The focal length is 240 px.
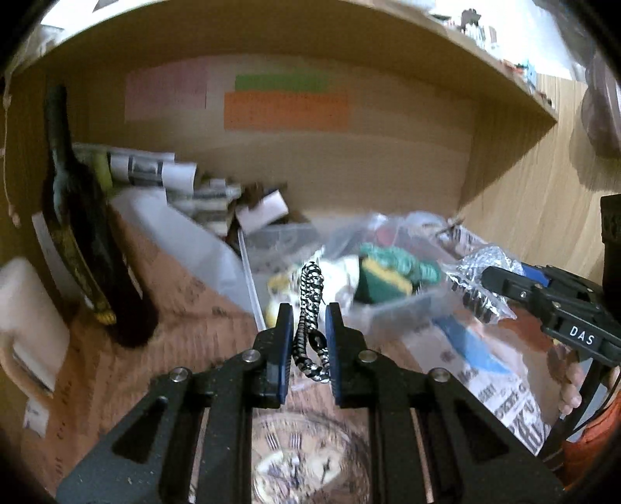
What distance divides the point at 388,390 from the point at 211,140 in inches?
15.10

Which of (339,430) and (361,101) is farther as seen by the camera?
(361,101)

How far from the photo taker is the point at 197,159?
33.2cm

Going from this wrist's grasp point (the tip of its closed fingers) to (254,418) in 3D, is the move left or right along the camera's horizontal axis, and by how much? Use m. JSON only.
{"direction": "left", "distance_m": 0.048}

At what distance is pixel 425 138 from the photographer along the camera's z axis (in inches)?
15.68

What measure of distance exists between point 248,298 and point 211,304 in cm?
5.1

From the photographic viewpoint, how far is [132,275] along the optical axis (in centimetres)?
20.9

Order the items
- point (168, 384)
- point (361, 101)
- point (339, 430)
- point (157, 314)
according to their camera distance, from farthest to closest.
1. point (361, 101)
2. point (157, 314)
3. point (339, 430)
4. point (168, 384)

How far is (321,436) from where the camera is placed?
0.504ft

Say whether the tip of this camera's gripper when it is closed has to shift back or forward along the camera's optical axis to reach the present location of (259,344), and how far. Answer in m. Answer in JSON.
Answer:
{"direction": "back", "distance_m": 0.042}

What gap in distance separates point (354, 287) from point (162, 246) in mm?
210

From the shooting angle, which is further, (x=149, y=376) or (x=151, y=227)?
(x=151, y=227)

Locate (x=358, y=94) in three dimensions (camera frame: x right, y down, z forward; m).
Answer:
(0.081, -0.262, 0.332)

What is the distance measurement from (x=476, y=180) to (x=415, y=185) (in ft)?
0.524

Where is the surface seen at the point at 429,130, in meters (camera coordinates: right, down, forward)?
(0.238, -0.240, 0.389)

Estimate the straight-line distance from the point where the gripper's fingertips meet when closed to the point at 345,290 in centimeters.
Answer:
8.2

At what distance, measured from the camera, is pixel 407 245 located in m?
0.354

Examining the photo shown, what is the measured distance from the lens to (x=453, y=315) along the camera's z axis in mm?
284

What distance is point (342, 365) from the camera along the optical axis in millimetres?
77

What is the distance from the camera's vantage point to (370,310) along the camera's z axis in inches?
7.59

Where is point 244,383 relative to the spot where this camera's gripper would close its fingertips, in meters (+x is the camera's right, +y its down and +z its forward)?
(-0.021, 0.008, -0.064)

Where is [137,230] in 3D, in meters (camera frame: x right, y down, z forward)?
(-0.175, -0.021, 0.196)

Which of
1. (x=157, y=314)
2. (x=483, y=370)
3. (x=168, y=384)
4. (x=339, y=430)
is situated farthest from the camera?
(x=157, y=314)

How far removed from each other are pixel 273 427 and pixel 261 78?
43.3cm

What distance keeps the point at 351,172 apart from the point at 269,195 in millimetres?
165

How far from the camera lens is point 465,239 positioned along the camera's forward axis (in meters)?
0.485

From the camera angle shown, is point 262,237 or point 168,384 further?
point 262,237
